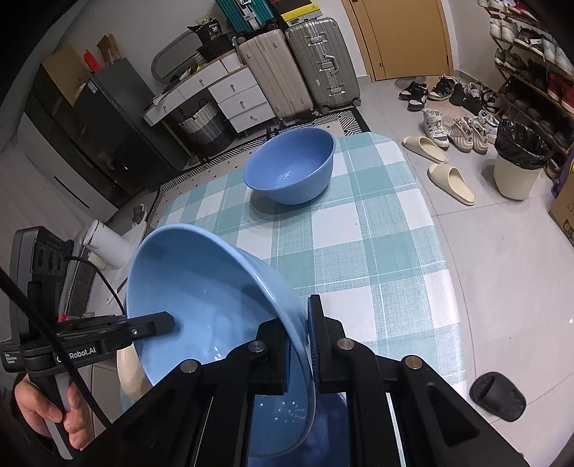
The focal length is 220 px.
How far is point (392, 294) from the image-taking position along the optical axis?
0.247 metres

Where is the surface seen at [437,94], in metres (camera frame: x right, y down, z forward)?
(1.064, -1.044, 1.081)

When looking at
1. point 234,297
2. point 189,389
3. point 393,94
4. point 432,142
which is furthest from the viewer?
point 393,94

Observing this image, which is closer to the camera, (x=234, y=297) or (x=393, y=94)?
(x=234, y=297)

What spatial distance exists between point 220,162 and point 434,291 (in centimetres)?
173.1

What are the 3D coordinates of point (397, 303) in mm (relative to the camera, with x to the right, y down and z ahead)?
(137, 86, 238)

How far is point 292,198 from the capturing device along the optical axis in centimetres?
34.3

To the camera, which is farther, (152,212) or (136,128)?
(152,212)

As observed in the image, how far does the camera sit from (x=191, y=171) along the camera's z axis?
72.49 inches

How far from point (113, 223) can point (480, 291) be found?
11.504 feet

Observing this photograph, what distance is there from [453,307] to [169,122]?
2231 millimetres

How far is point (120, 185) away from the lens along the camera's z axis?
2065 millimetres

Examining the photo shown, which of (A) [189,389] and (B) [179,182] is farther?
(B) [179,182]

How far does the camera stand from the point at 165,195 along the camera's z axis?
1.840 metres

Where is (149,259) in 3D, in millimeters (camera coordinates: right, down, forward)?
(-107, 18, 145)

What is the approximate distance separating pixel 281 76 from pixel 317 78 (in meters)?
0.246

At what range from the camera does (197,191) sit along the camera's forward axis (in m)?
0.601

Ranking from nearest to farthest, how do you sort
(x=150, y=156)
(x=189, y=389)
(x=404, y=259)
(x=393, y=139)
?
1. (x=189, y=389)
2. (x=404, y=259)
3. (x=393, y=139)
4. (x=150, y=156)

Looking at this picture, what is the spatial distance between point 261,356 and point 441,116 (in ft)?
4.184

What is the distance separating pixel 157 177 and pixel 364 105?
6.609 feet

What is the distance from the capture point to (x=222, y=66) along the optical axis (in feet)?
3.829

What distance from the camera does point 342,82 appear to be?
1.234m

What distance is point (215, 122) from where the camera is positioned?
5.292 feet
